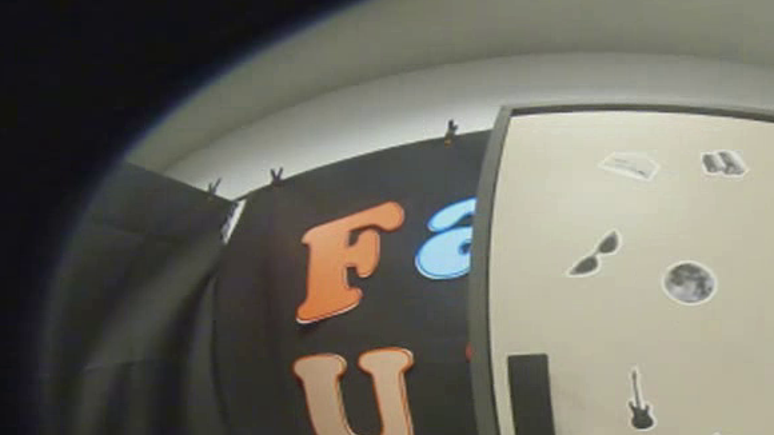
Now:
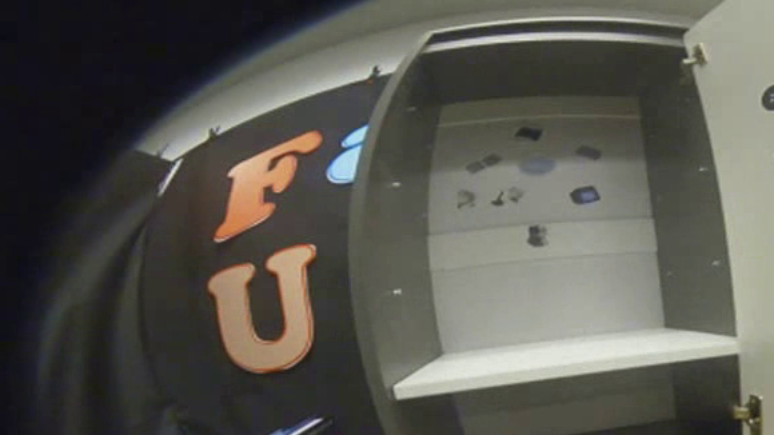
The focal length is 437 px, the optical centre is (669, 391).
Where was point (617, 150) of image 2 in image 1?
hidden
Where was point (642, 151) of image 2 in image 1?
hidden
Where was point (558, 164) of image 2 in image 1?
hidden
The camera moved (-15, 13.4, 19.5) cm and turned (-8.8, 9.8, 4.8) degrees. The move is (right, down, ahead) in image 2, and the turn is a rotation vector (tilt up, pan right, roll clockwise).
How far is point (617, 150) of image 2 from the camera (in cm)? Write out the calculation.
In image 1: hidden, so can't triangulate
Depth by eye ≈ 65.6 cm
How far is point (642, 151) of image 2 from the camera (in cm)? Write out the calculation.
In image 1: hidden, so can't triangulate
Depth by eye ≈ 67.1 cm
